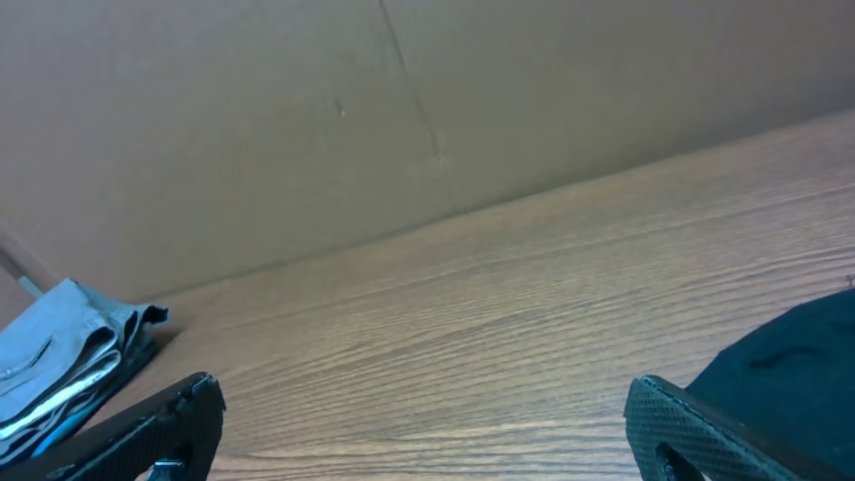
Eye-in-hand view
- the black fabric at 779,382 ahead of fingertips along the tool axis: 5 inches
- the black fabric at 779,382 L/R of the jaws: Right
